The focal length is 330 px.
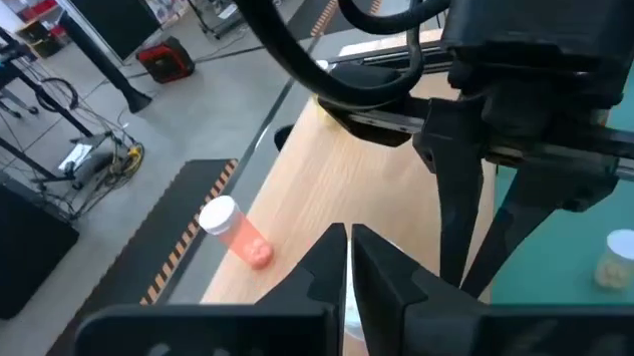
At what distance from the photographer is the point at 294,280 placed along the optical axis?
67 millimetres

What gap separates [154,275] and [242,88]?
68.21 inches

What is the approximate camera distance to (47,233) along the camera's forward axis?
6.790ft

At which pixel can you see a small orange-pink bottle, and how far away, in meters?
[237, 229], 0.215 meters

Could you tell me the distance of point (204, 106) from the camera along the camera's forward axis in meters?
2.88

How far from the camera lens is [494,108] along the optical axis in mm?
129

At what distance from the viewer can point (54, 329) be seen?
1.71m

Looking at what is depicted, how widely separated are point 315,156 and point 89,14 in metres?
4.58

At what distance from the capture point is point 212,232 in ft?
0.67

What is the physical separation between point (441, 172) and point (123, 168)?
2.99m

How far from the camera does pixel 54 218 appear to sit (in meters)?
2.12

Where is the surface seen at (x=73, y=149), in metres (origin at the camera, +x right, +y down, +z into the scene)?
(-2.302, -0.266, 3.058)

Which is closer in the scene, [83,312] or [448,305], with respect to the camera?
[448,305]

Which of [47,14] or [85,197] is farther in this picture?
[47,14]

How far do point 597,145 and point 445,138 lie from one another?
0.06 m

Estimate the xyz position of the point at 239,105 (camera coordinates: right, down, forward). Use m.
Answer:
(-0.634, -0.589, 2.657)

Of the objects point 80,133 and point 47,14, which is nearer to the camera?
point 80,133

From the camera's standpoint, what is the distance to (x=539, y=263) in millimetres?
312
